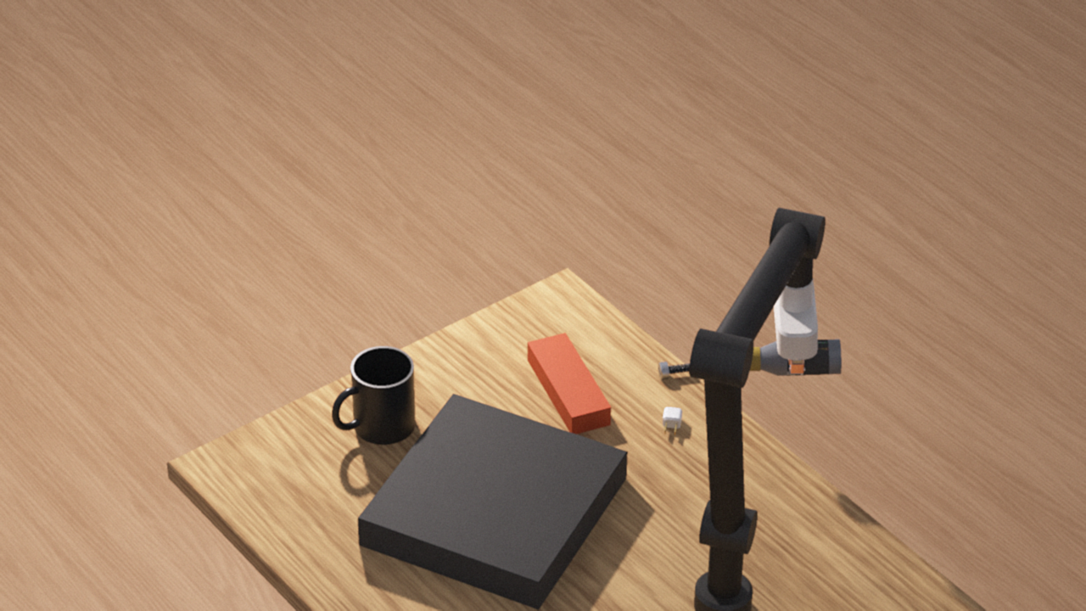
<question>Depth of the bolt located at x=671, y=369 from the viewer? Use feet.</question>
<answer>12 ft</answer>
<question>Range to the box located at x=494, y=500? Use feet.</question>
<answer>11 ft</answer>
<question>What's the depth to the bottle located at x=812, y=365? Use feet.</question>
<answer>11 ft</answer>
<question>Need to know if the spot at pixel x=937, y=392 is further from the camera than the spot at pixel x=446, y=547.</question>
<answer>Yes</answer>
<question>Find the distance between the block located at x=568, y=383 and the camera. Use feet.</question>
<answer>11 ft</answer>
<question>If I'm looking through this camera, how far away is the spot at pixel x=456, y=423? Use feet.</question>
<answer>11 ft</answer>
<question>The spot at pixel x=568, y=350 or the spot at pixel x=426, y=202, which one's closer?</question>
<answer>The spot at pixel x=568, y=350</answer>
